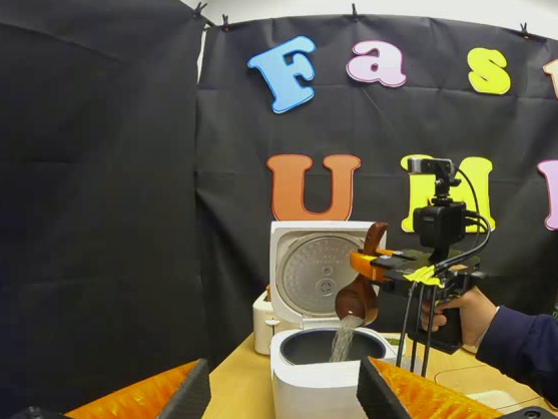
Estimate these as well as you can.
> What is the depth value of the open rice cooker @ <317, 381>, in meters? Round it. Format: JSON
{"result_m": 0.37}
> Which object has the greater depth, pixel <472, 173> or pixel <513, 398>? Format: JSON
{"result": "pixel <472, 173>"}
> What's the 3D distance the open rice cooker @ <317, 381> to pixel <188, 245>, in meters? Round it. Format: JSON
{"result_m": 0.77}
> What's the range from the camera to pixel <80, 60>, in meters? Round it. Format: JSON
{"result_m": 0.67}
